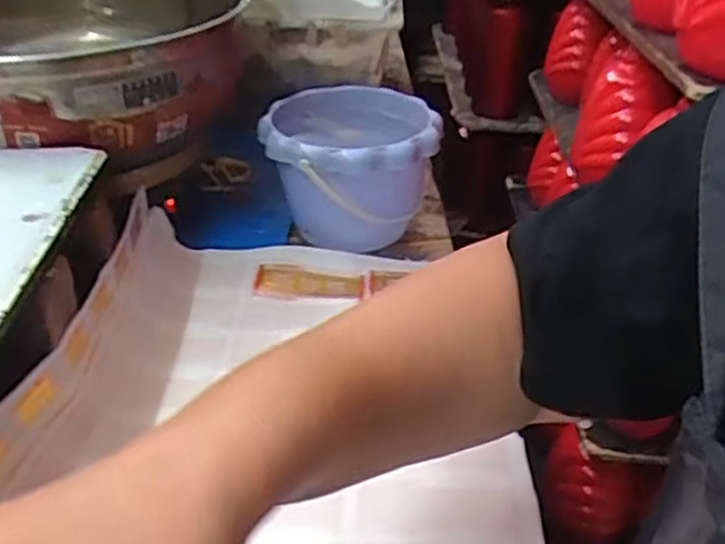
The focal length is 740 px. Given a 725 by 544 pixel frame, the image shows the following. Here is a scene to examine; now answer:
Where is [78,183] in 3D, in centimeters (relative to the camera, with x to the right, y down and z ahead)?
(-18.8, -5.9, 49.0)

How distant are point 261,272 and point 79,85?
21.3 cm

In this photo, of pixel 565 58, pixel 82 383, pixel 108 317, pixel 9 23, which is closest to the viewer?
pixel 82 383

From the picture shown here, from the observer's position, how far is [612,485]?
2.618 ft

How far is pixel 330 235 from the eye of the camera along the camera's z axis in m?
0.675

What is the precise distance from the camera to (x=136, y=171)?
2.052 ft

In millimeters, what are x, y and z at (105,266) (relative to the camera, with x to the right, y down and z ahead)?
(-178, -4, 512)

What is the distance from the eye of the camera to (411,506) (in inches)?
16.96

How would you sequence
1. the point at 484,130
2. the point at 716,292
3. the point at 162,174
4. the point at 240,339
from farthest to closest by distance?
the point at 484,130 → the point at 162,174 → the point at 240,339 → the point at 716,292

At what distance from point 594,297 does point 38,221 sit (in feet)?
1.087

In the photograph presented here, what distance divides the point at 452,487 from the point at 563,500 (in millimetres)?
399

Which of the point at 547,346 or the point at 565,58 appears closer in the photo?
the point at 547,346

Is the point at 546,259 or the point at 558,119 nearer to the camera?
the point at 546,259

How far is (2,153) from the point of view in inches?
21.06

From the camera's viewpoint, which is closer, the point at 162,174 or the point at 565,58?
the point at 162,174

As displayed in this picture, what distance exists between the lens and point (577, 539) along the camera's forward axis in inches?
32.86

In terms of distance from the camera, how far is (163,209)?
651 mm

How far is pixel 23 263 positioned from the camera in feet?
1.362

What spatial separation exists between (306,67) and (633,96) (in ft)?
1.534

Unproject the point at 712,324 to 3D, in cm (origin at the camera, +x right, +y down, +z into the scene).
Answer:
(11.0, 1.7, 23.2)

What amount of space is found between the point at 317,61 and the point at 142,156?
448 millimetres

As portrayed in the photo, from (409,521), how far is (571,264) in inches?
7.79

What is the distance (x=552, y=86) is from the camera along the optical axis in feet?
3.391
